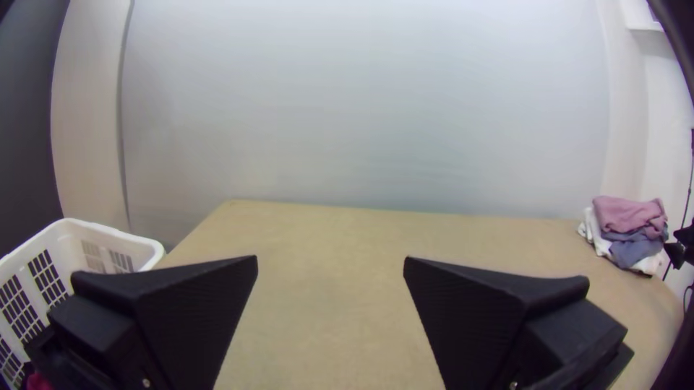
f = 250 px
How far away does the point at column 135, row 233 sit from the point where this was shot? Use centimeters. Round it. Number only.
63
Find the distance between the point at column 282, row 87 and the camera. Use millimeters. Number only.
508
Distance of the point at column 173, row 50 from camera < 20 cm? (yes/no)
no
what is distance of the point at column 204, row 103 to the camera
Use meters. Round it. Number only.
0.51
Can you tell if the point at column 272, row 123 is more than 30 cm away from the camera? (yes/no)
yes
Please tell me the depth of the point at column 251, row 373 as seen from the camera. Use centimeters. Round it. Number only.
16
